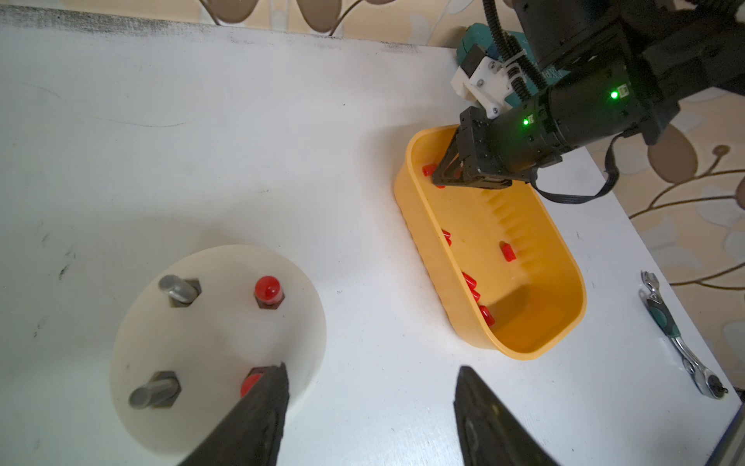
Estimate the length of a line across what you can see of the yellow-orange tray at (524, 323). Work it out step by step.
True span ≈ 16.7 cm
Edges: (425, 268), (548, 214)
Span in the image = √((548 − 425)² + (268 − 214)²) = 134 px
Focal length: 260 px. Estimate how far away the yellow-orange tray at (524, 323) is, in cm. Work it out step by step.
Distance from the camera = focal length × true span / span in the image = 260 × 16.7 / 134 = 32.4 cm
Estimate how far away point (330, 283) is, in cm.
26.7
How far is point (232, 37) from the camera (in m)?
0.337
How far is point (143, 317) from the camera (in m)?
0.125
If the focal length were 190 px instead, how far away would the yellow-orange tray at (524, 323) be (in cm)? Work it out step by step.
Distance from the camera = focal length × true span / span in the image = 190 × 16.7 / 134 = 23.7 cm
